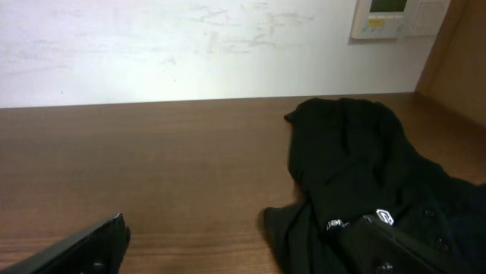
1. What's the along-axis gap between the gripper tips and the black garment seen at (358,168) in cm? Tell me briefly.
24.1 centimetres.
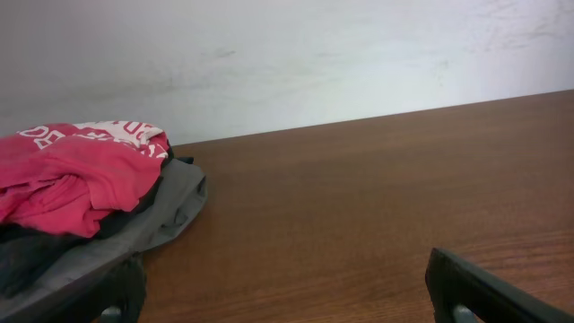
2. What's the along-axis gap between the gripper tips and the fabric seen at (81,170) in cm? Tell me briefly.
18.5 centimetres.
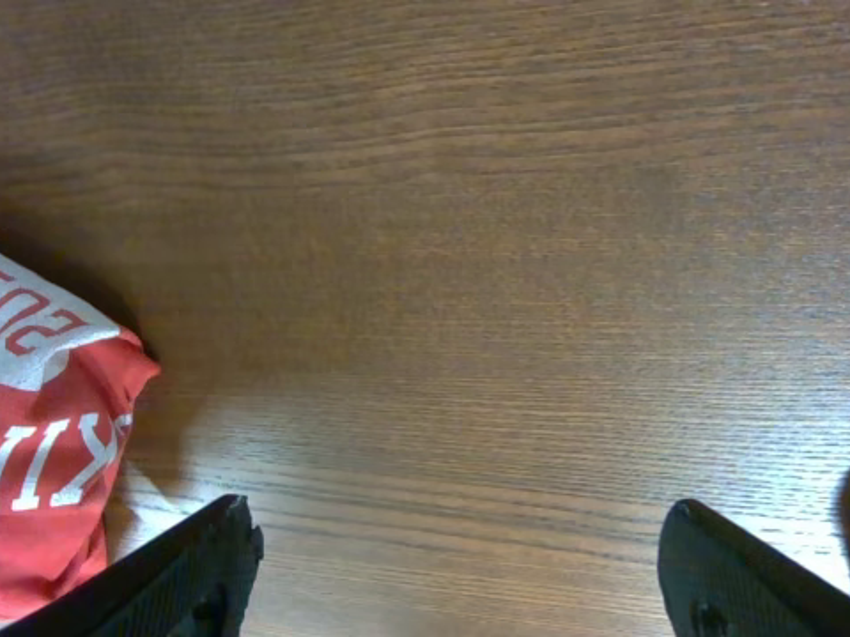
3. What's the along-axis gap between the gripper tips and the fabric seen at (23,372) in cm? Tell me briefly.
12.7 centimetres.
